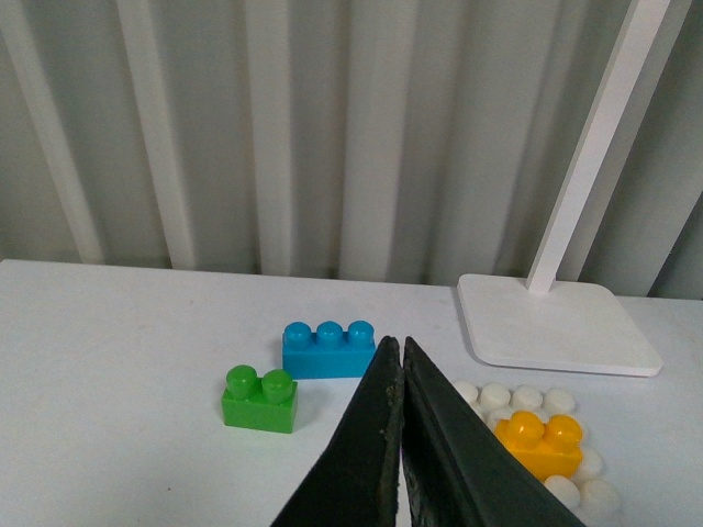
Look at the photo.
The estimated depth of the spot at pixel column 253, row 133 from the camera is 23.1 in.
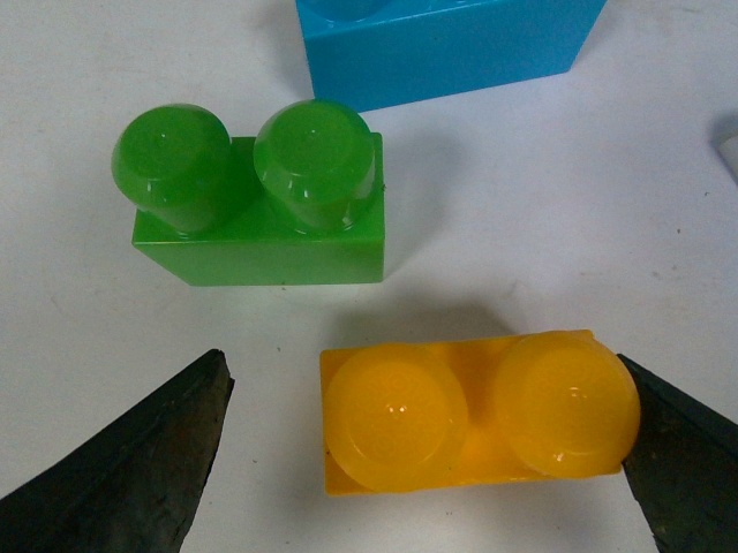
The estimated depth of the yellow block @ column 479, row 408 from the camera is 3.7 in.
